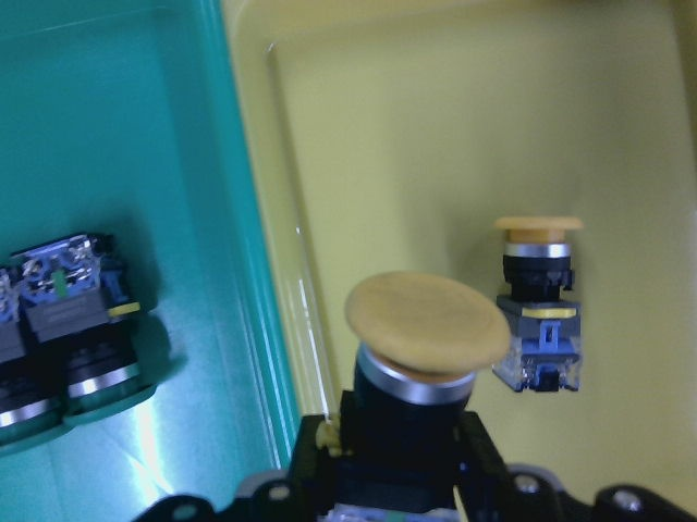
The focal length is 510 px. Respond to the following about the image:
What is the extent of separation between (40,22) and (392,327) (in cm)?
22.2

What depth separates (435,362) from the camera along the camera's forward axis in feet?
0.41

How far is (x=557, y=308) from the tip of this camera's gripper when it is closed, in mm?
102

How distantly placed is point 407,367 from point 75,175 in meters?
0.19

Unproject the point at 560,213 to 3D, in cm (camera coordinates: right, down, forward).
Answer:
(10.4, -2.4, 25.2)

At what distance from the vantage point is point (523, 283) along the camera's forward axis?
22.5 cm

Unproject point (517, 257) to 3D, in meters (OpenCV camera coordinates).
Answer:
(0.074, -0.002, 0.226)

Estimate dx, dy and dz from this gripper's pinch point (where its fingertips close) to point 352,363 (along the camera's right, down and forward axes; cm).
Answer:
(-1.1, -0.7, 9.1)

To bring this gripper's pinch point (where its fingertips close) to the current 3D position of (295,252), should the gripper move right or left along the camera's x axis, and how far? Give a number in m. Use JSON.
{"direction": "left", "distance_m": 0.038}

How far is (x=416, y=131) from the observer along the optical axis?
245 mm

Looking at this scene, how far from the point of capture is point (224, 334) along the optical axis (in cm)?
24.3

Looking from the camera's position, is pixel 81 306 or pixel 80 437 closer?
pixel 81 306

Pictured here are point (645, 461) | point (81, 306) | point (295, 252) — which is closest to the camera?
point (81, 306)

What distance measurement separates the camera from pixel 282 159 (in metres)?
0.24

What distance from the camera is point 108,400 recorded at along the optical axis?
0.21 metres

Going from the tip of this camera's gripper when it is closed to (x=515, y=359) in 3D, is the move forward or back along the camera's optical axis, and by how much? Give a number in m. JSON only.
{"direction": "forward", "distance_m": 0.061}

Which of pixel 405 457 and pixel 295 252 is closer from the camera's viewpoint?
pixel 405 457

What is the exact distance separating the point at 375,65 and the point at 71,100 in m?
0.14

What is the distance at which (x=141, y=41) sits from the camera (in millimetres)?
234

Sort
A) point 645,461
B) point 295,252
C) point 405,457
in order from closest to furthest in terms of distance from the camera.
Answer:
point 405,457, point 295,252, point 645,461

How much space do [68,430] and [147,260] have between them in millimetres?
81

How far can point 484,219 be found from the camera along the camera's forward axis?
25.0 cm

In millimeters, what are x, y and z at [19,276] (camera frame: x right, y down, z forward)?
(-139, 7, 211)

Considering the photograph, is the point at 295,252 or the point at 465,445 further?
the point at 295,252

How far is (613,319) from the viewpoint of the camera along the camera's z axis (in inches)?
10.12

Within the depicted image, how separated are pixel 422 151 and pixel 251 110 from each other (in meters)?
0.08

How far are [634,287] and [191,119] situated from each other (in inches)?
9.18
